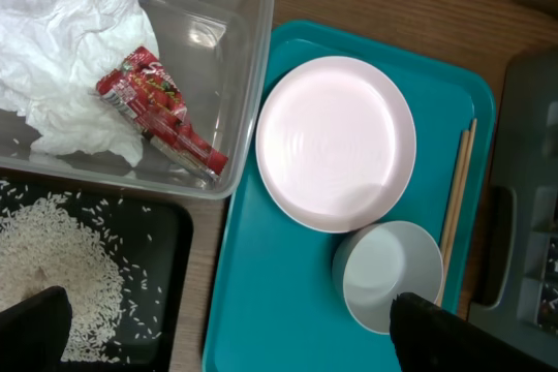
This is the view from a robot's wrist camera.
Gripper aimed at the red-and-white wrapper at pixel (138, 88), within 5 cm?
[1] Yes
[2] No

2

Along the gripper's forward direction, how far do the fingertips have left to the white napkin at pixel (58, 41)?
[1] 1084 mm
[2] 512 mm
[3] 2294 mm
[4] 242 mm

4

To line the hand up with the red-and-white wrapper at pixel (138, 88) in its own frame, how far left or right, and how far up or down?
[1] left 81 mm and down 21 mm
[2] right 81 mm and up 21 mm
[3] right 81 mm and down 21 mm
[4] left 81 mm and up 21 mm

4

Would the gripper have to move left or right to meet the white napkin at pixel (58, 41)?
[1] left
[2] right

1

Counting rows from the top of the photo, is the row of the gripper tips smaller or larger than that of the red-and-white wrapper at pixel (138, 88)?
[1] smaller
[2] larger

2

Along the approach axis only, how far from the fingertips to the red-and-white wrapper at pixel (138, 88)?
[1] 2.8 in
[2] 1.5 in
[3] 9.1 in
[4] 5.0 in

3

